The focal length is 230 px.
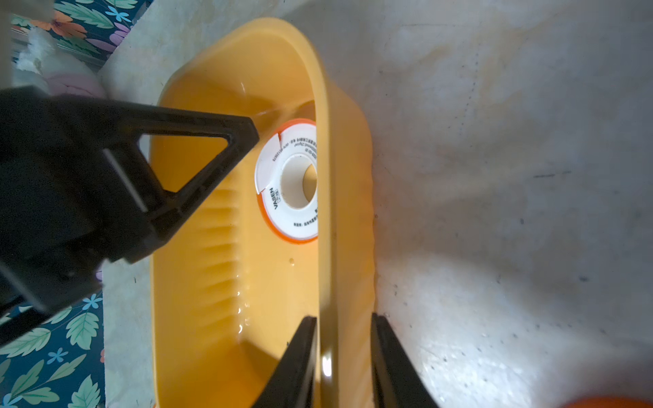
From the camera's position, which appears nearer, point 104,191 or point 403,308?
point 104,191

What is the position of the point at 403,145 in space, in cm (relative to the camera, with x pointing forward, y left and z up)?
(13.2, -4.0, 2.9)

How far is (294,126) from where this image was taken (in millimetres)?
138

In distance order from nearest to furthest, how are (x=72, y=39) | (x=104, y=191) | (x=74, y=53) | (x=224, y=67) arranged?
(x=104, y=191), (x=224, y=67), (x=72, y=39), (x=74, y=53)

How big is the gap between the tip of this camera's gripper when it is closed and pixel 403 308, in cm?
5.6

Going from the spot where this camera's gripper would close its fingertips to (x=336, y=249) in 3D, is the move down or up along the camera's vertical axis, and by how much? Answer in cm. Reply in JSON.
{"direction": "up", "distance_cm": 3.4}

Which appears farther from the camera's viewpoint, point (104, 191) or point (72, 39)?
point (72, 39)

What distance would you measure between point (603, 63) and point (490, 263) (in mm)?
87

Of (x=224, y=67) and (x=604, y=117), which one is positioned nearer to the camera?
(x=604, y=117)

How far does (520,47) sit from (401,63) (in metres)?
0.055

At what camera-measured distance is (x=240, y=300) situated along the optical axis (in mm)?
202

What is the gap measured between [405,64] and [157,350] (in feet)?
0.804

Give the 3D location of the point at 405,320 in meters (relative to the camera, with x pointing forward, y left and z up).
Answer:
(0.132, -0.042, -0.065)

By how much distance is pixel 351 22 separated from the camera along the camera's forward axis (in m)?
0.150

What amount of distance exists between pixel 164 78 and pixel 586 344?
0.447 meters

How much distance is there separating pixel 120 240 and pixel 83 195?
0.018 metres

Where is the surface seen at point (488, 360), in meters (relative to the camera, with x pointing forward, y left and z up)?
(0.111, -0.075, -0.073)

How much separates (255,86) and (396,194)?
107mm

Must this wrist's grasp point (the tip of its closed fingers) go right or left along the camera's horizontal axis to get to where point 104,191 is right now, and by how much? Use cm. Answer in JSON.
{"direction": "left", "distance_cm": 8.4}

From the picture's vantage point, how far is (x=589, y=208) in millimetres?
92

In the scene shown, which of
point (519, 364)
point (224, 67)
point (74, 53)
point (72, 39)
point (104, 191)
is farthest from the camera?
point (74, 53)

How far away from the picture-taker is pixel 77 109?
0.082 metres

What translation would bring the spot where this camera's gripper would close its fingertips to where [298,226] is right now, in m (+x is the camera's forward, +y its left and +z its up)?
(0.045, 0.022, 0.035)

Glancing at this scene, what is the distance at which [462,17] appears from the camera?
115 millimetres

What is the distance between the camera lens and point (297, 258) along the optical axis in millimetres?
169

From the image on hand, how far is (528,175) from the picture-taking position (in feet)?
0.335

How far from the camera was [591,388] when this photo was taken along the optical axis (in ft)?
0.302
